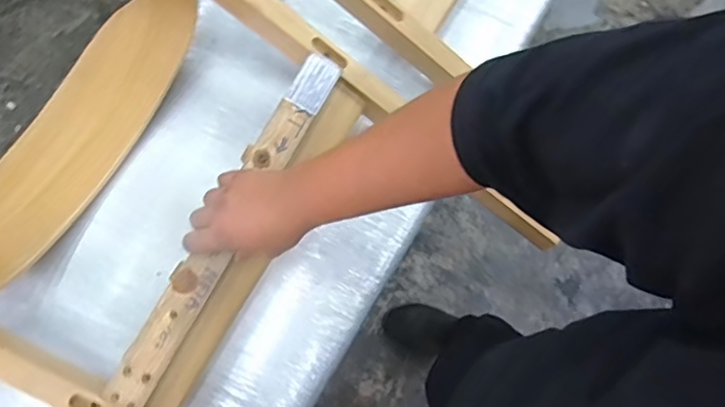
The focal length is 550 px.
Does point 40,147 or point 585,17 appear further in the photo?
point 585,17

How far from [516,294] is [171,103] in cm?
105.0

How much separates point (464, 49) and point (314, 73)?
30.7 cm

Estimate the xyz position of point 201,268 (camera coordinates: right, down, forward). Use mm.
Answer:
(-178, 71, 600)

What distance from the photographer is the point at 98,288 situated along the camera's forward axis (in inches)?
27.80

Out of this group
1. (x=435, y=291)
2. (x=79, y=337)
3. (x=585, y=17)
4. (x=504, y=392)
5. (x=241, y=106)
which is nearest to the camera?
(x=504, y=392)

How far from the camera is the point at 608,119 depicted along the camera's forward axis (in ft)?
1.009

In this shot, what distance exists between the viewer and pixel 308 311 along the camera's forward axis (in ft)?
2.385

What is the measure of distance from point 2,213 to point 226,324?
0.359 meters

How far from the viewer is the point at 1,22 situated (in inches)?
61.16

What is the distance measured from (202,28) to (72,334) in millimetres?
476

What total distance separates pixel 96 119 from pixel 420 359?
0.970 metres

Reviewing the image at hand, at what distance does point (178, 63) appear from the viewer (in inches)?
30.42

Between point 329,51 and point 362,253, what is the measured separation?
275 millimetres

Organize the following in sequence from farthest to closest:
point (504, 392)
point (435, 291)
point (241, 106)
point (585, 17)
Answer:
point (585, 17) > point (435, 291) > point (241, 106) > point (504, 392)

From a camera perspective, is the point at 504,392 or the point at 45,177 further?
the point at 45,177

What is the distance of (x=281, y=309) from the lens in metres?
0.718

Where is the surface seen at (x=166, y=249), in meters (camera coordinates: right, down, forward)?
(-0.265, 0.062, 0.730)

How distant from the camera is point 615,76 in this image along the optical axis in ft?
0.978

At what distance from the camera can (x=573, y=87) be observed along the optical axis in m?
0.321

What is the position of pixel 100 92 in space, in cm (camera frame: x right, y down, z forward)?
(-37.1, -15.8, 74.9)

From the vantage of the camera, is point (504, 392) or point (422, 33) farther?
point (422, 33)

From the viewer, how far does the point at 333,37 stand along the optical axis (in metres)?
0.818
